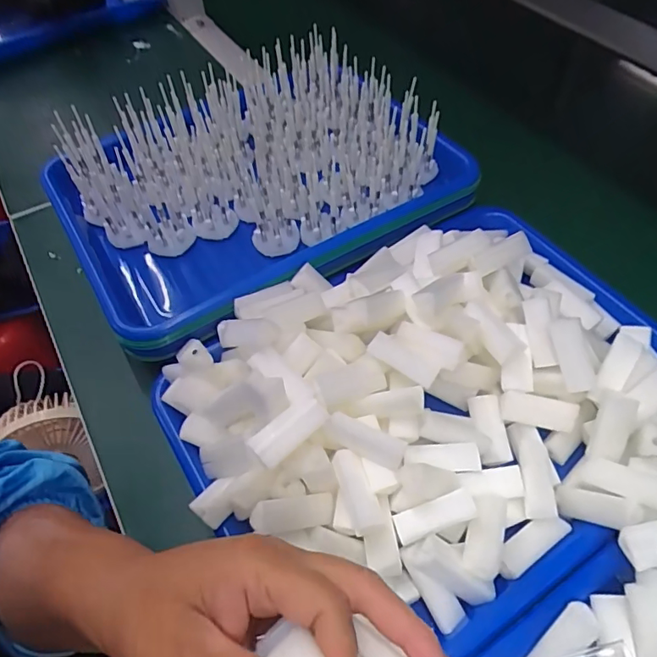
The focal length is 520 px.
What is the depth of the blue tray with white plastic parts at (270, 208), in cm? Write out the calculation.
Opposite edges: (89, 284), (436, 109)
True span ≈ 34.0 cm
Span in the image = sqrt((436 - 89)^2 + (284 - 109)^2) = 389 px
Distance from the camera = focal length * true span / span in the image = 520 * 34.0 / 389 = 45.4 cm
